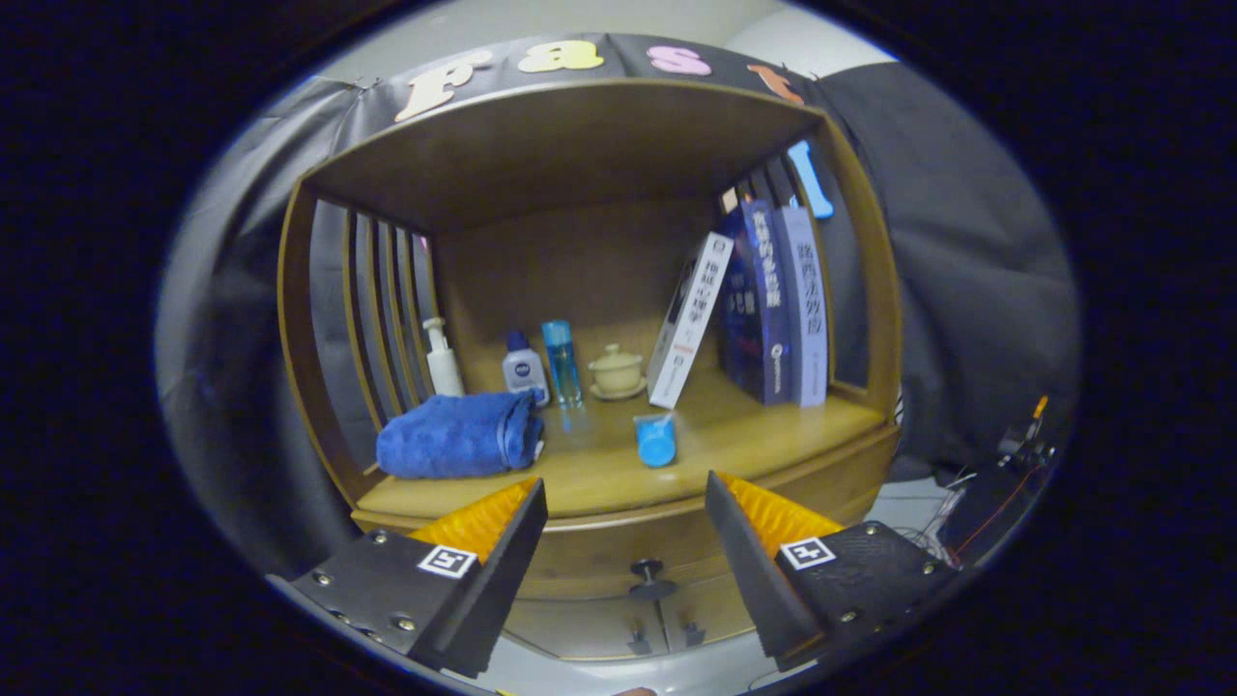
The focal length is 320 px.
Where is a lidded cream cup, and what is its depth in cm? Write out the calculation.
Position in the image: (617, 371)
Opposite edges: (590, 374), (642, 370)
Span in pixels = √((642 - 590)² + (374 - 370)²) = 52 px
Physical span ≈ 7.4 cm
Depth = focal length · physical span / span in pixels = 320 · 7.4 / 52 = 45.5 cm
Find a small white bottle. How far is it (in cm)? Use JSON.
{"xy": [524, 367], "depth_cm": 45.7}
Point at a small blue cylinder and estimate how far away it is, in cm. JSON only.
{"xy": [657, 439], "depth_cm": 25.0}
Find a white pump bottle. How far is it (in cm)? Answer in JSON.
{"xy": [442, 360], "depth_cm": 41.0}
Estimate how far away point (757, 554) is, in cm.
7.2
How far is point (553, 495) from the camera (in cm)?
22.8
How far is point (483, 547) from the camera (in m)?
0.078
